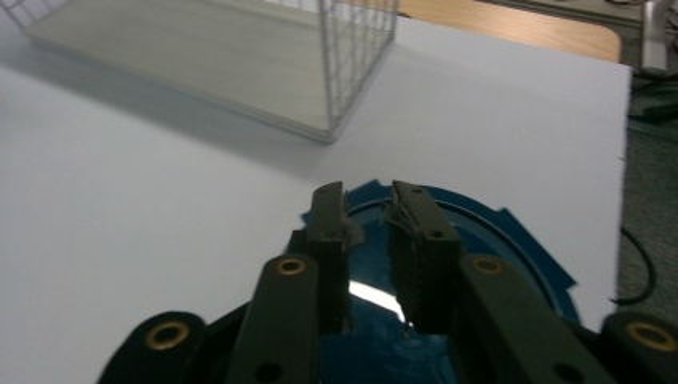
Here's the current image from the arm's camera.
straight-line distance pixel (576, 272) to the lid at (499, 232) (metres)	0.107
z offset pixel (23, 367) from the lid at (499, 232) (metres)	0.043
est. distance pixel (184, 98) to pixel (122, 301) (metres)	0.198
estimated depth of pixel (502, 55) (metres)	0.366
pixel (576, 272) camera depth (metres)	0.242
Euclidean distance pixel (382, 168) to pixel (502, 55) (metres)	0.200
